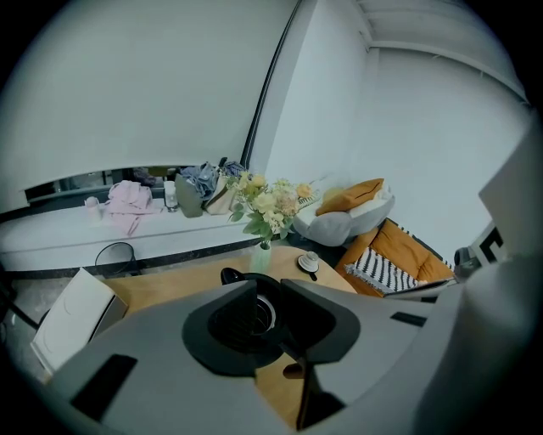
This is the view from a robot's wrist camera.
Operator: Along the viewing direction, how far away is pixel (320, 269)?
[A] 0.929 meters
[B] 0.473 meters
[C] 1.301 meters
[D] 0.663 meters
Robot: [B] 0.473 meters
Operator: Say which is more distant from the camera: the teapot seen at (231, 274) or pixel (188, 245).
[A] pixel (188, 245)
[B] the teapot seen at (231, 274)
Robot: [A] pixel (188, 245)
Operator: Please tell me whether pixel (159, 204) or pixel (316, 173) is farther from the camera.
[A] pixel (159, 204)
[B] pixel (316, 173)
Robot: [B] pixel (316, 173)
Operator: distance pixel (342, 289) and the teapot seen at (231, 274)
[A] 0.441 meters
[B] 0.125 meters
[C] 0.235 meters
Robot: [A] 0.441 meters
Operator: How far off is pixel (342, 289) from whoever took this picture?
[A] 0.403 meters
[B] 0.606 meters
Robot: [A] 0.403 meters
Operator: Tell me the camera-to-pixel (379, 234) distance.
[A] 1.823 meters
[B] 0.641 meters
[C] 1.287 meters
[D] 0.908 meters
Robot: [D] 0.908 meters
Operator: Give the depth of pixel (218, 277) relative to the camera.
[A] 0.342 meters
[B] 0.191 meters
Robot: [A] 0.342 meters
